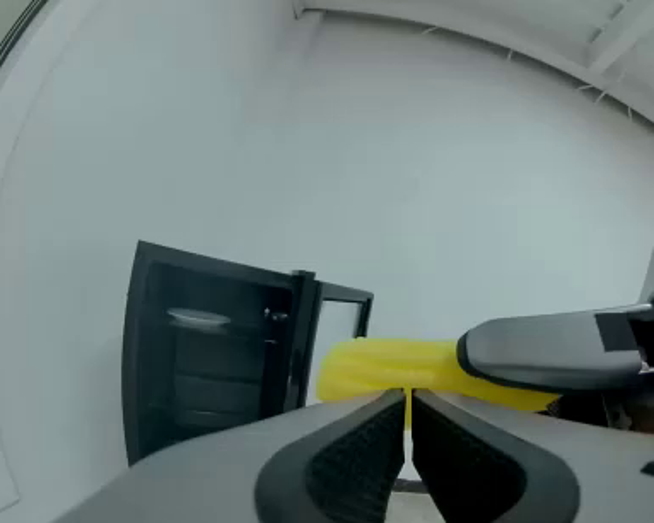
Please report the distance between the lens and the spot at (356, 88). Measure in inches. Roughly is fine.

51 inches.

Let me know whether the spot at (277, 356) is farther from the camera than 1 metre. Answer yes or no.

no

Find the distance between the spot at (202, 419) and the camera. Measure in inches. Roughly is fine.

It's about 31 inches away.

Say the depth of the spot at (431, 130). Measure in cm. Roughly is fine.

118 centimetres from the camera.

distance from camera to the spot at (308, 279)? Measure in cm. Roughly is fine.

57 centimetres.

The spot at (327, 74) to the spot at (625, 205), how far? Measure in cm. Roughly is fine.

About 202 centimetres apart.

